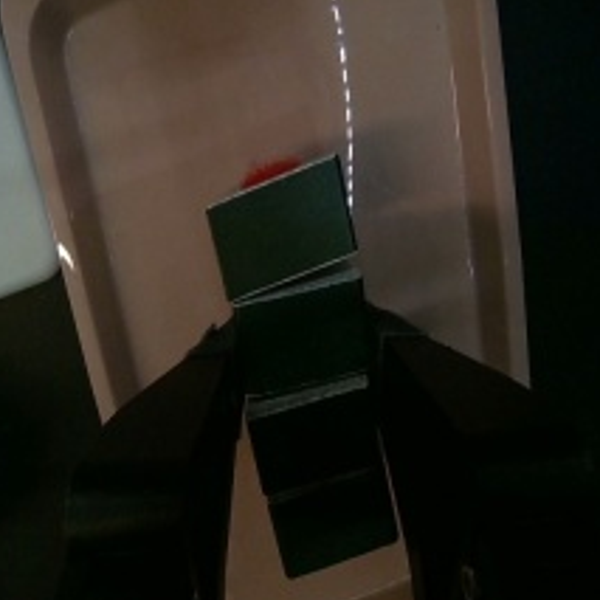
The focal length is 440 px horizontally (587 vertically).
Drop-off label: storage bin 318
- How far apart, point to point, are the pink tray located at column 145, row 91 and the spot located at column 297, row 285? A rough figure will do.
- 8 centimeters
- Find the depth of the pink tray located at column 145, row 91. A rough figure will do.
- 14 centimeters
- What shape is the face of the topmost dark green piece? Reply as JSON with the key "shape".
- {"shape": "rectangle"}
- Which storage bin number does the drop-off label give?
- Bin 318
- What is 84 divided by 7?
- 12
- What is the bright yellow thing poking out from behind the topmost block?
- The thing poking out there is red, not yellow, and too little of it shows to say what it is.
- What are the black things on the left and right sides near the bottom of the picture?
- They are the fingers of a gripper.
